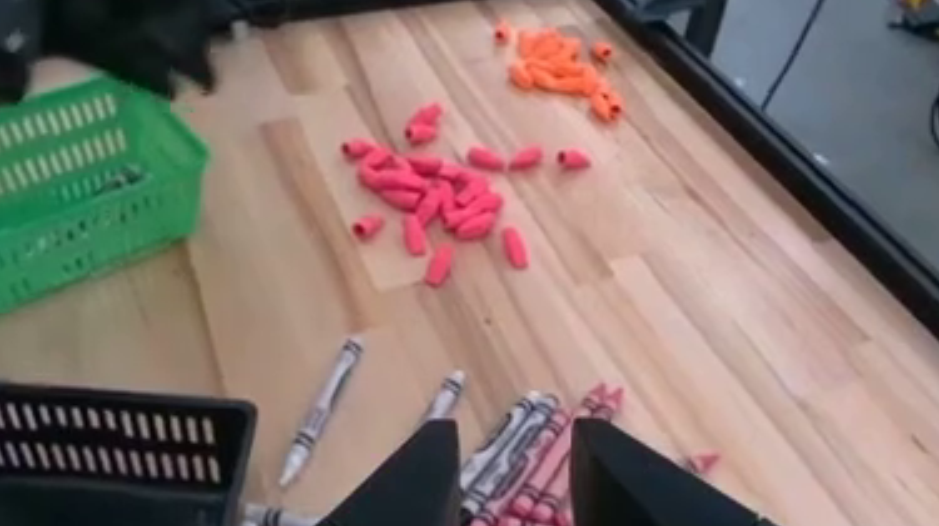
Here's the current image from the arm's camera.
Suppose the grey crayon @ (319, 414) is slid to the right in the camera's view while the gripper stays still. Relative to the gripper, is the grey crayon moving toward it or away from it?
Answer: toward it
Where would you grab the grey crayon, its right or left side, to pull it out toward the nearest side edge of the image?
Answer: left
